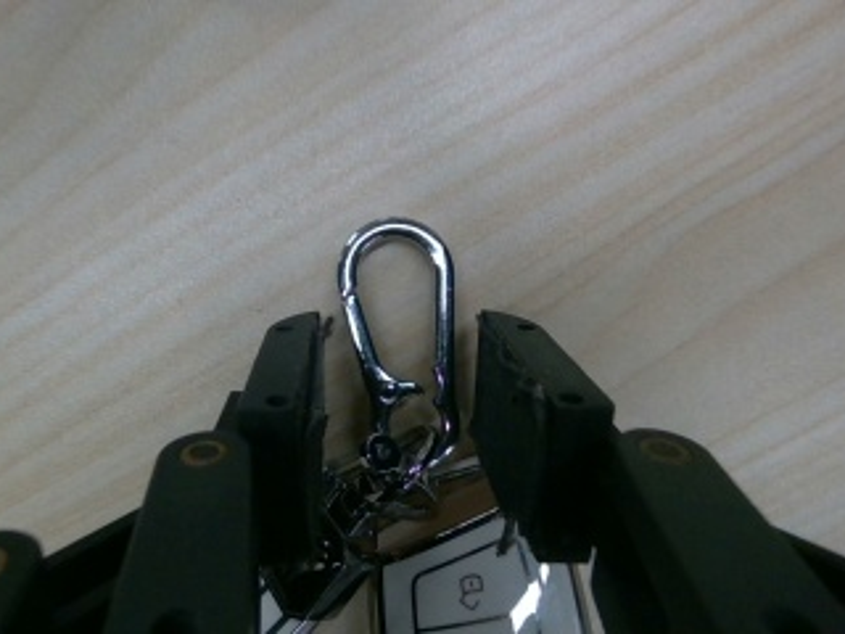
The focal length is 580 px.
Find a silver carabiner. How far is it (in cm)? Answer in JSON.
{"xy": [381, 453], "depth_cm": 9.2}
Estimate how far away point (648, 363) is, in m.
0.11
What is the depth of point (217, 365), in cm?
11.4
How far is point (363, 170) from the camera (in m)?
0.11
